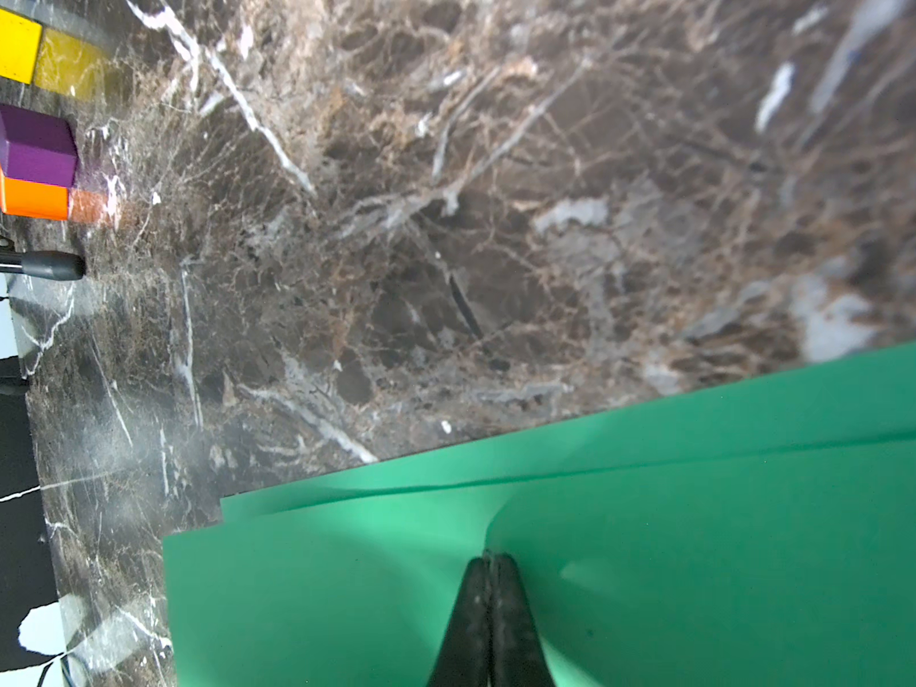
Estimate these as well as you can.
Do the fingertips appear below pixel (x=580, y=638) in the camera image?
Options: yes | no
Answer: no
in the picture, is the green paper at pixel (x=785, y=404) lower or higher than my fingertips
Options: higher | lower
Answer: higher
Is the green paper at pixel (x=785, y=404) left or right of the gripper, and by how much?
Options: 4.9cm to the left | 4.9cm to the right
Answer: 4.9cm to the right
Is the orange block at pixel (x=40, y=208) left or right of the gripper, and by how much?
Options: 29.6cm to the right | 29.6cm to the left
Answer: 29.6cm to the left
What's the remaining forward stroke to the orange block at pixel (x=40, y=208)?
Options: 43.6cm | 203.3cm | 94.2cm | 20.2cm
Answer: 20.2cm
